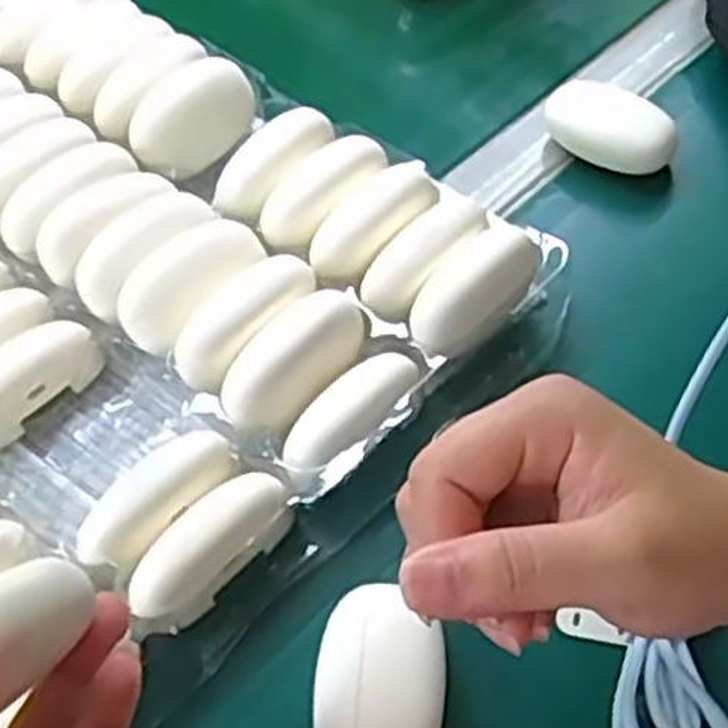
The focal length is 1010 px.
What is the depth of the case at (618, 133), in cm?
52.1
